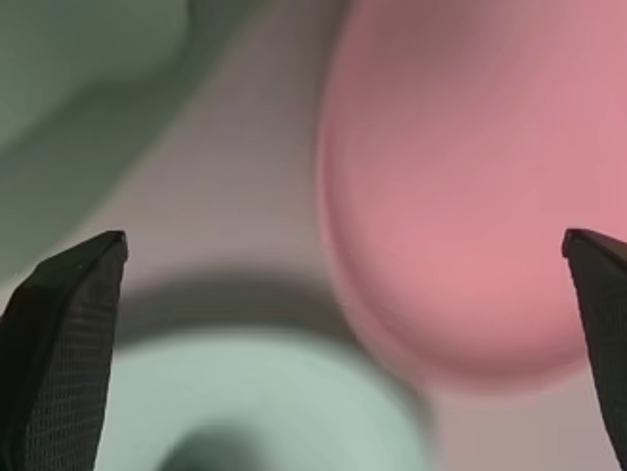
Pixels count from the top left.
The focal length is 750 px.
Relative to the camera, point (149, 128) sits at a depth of 22 cm.
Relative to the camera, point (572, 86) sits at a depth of 28 cm.
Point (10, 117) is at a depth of 20 cm.
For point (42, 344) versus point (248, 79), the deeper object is point (248, 79).
